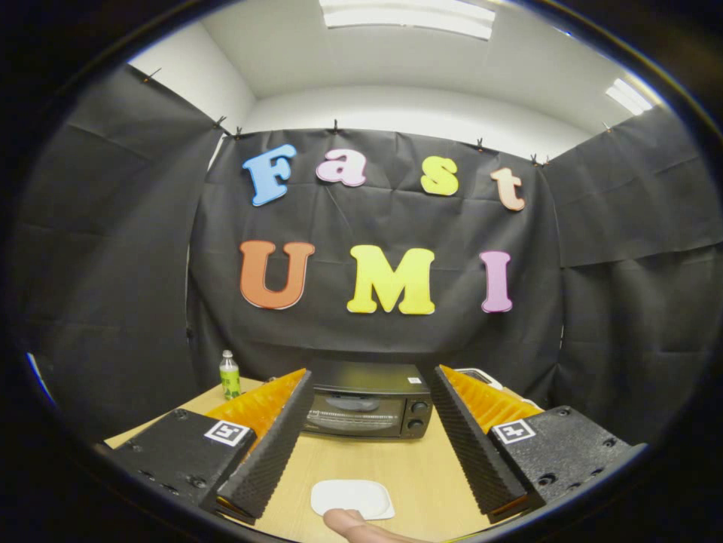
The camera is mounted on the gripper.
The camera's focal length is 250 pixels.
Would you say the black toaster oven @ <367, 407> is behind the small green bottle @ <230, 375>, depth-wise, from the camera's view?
Nope.
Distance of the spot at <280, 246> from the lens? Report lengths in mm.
About 976 mm.
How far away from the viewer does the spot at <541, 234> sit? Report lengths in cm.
About 101.6 cm.
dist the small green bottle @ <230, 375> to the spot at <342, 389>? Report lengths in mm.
About 357 mm.
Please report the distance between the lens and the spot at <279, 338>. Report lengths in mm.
About 874 mm.
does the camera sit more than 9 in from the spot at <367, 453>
Yep.
